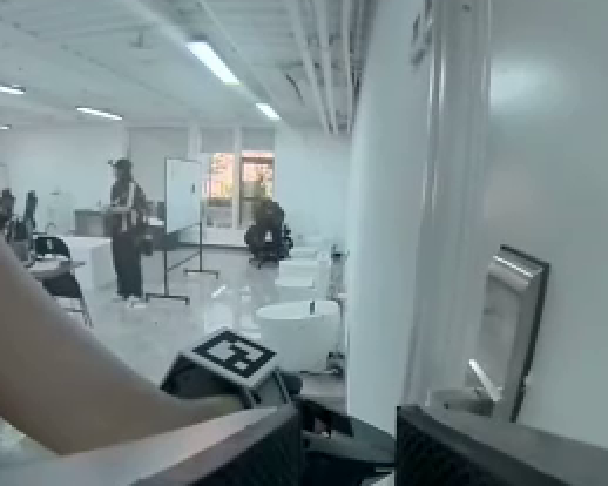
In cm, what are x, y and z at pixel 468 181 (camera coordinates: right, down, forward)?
(16.9, -6.4, 33.8)

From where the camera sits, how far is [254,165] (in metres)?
4.437

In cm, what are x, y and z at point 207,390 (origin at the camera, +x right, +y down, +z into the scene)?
(-7.3, 11.0, 25.4)

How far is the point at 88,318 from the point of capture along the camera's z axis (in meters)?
3.201

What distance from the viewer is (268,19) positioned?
2.518 metres

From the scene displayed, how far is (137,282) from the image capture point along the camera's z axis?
397.9 cm

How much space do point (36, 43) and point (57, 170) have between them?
168.3 centimetres

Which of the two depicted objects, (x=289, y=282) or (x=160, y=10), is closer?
(x=160, y=10)

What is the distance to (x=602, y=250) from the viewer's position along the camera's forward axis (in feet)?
0.485

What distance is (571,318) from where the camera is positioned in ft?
0.560

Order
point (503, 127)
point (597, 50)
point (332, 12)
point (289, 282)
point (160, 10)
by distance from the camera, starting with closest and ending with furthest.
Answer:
point (597, 50)
point (503, 127)
point (332, 12)
point (160, 10)
point (289, 282)

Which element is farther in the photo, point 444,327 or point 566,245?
point 444,327

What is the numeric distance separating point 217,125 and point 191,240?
1.561 m

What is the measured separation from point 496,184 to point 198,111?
4474 millimetres

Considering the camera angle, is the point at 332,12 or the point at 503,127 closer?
the point at 503,127

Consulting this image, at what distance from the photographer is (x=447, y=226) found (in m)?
0.375

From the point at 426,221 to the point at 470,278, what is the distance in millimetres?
110

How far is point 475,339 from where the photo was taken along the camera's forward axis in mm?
308

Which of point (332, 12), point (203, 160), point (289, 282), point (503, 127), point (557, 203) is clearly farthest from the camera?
point (203, 160)

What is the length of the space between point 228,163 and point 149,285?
1.813m

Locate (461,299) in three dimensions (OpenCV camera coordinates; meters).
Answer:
(0.166, 0.061, 0.351)

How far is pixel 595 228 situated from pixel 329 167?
4.424 metres

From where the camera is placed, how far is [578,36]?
6.25 inches
